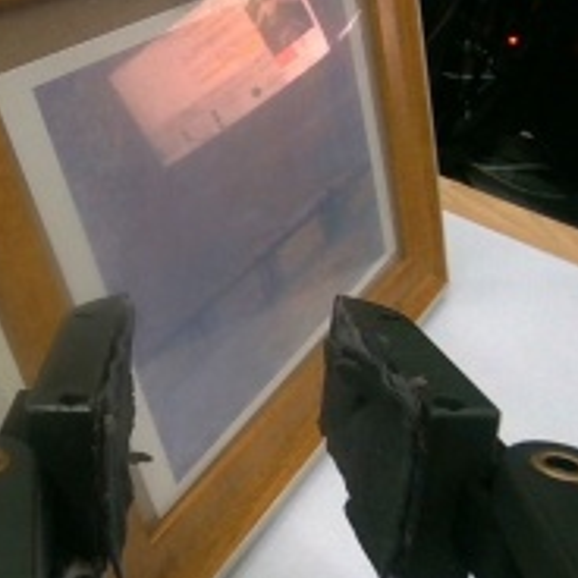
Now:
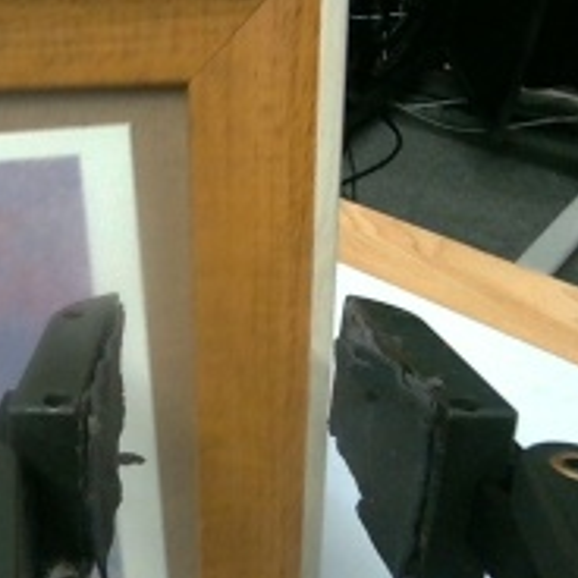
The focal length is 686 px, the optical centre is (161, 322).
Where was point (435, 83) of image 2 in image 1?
[512, 148]
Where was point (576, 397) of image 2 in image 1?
out of view
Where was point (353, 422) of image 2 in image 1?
on the gripper
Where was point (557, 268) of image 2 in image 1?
out of view
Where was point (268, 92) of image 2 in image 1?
out of view
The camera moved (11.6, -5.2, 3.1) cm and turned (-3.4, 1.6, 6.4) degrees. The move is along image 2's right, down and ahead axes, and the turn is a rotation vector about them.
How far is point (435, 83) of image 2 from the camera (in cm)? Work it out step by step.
Same point in image 1: (512, 148)
Lens distortion: small
With the camera's turn undone = (512, 148) rotated by (3.4, -1.6, -6.4) degrees = (471, 69)
Parallax in x = 471 − 435 = 36 px
Pixels from centre = 471 − 161 = 310 px
Depth = (focal length × move right − pixels from centre × move ahead) ÷ parallax = (686 × 11.6 − 310 × 3.1) ÷ 36 = (7957.6 − 961) ÷ 36 = 6996.6 ÷ 36 = 194.4 cm
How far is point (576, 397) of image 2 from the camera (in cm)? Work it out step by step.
Same point in image 1: out of view, so can't triangulate
Depth ≈ 28.0 cm
